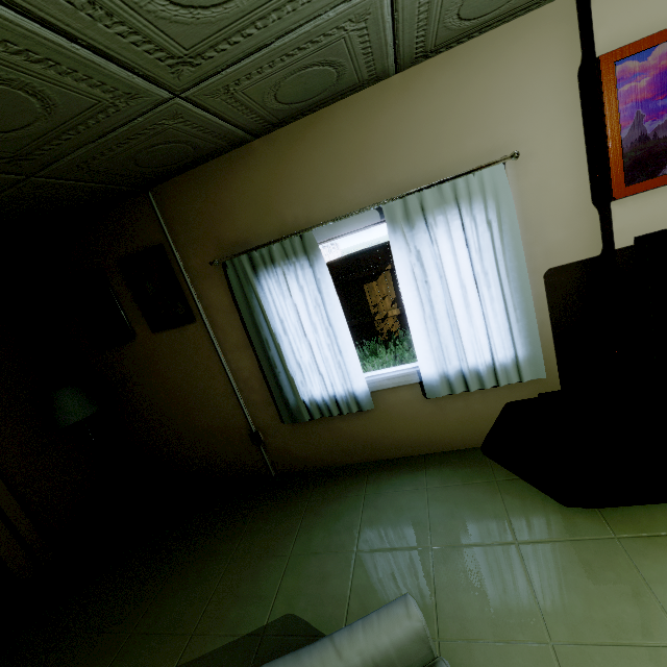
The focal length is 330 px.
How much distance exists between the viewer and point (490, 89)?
202cm

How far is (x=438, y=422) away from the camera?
281cm

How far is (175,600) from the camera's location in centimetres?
234

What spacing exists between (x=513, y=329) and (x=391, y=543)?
170 centimetres

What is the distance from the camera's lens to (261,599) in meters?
2.15

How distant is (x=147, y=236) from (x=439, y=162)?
2353 millimetres

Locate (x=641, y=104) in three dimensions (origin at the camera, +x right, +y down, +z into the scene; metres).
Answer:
(1.64, -1.22, 1.78)

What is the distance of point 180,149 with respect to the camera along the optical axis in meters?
2.12

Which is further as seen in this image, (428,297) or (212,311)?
(212,311)

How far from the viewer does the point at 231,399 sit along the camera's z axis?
317 cm

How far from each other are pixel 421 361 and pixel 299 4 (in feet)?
7.04

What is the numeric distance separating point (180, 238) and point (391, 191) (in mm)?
1722

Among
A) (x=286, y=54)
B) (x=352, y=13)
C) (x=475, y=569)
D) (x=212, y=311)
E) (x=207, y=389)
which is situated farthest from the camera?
(x=207, y=389)

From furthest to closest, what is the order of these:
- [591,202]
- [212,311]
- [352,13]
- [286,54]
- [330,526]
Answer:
[212,311] > [330,526] > [591,202] > [286,54] > [352,13]

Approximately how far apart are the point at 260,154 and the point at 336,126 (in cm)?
58

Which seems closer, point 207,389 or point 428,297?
point 428,297

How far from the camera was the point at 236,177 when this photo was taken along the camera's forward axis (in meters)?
2.49

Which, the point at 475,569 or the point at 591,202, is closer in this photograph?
the point at 475,569

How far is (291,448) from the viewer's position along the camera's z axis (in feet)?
10.6

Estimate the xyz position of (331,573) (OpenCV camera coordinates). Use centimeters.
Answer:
(-1, 156, 216)

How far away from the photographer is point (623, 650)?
141 centimetres

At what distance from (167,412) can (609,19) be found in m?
4.29

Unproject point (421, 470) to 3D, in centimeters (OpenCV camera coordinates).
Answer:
(73, 114, 277)
